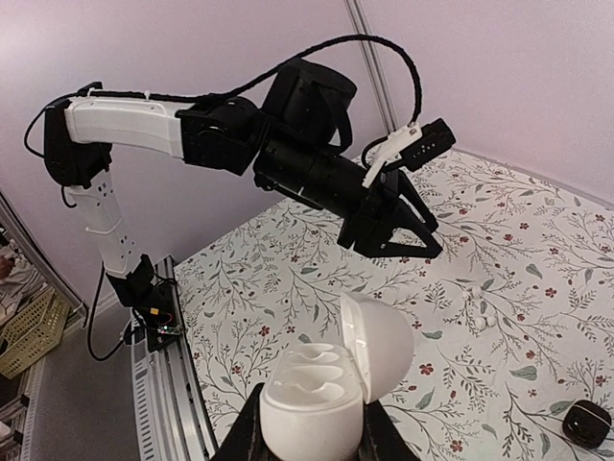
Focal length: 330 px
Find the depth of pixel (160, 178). around 0.723 metres
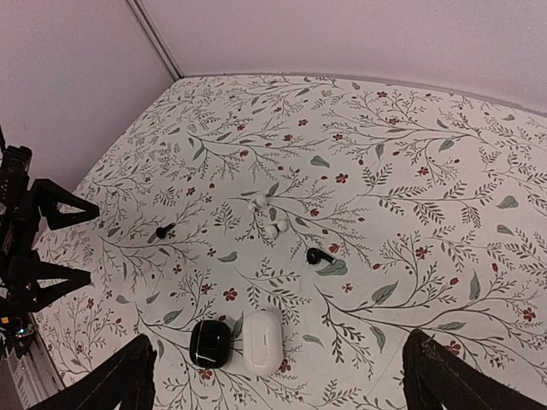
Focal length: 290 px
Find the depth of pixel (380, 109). around 0.425 metres
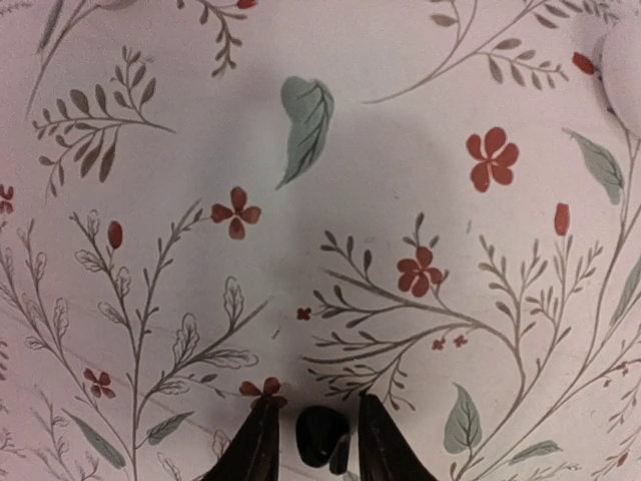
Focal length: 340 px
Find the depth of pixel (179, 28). around 0.077 metres
